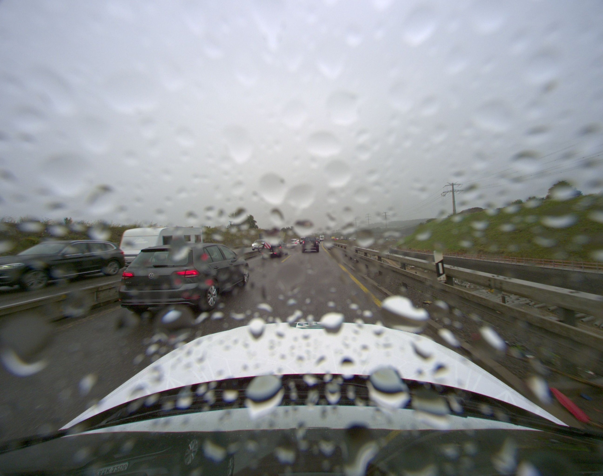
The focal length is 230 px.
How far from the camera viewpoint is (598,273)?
31346mm

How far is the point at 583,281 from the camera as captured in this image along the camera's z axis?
33007 mm

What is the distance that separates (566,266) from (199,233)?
52.6 m

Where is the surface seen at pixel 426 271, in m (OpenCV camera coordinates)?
(2.16, 0.62, 4.04)

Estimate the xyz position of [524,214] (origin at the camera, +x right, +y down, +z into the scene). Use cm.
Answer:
(6626, -667, 6827)

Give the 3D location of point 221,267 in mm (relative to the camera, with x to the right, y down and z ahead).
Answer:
(-2028, 747, 5460)

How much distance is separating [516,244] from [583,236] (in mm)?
12337

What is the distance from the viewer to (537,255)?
44.5m

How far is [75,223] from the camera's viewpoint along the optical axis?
23020 millimetres

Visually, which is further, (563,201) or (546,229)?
(563,201)

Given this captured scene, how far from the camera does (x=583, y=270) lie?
3302 cm

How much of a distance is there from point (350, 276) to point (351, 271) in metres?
0.86

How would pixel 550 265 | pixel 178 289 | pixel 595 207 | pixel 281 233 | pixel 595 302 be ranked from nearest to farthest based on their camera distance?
pixel 178 289 → pixel 281 233 → pixel 595 302 → pixel 550 265 → pixel 595 207

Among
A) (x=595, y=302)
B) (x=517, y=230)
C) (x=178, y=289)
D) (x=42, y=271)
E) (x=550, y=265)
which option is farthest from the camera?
(x=517, y=230)

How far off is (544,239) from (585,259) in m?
14.0

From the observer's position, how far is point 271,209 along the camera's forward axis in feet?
55.1

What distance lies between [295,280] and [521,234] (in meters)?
71.6

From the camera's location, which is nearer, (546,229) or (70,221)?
(70,221)

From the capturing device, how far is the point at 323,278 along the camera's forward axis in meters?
8.30

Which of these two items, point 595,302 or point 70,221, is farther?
point 595,302

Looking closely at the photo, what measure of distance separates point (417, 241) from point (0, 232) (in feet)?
91.0

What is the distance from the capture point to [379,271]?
8014 millimetres

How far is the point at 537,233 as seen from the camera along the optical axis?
51.2m
